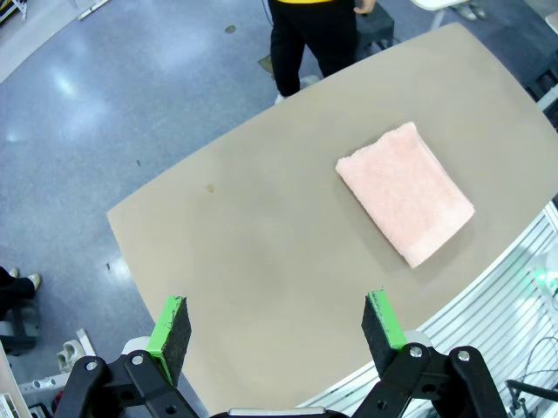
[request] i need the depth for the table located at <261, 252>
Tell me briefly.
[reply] Depth: 65.1cm.
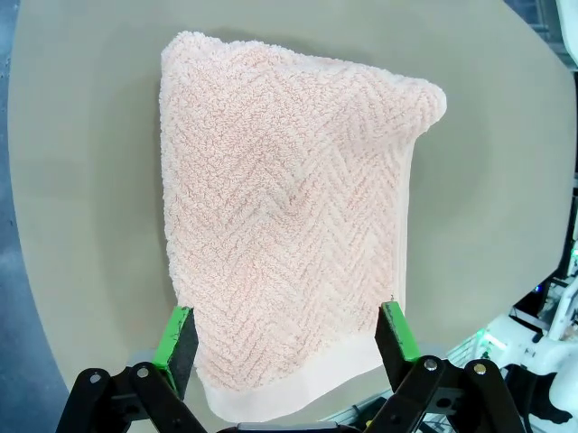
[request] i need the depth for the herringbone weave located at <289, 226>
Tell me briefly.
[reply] Depth: 20.3cm.
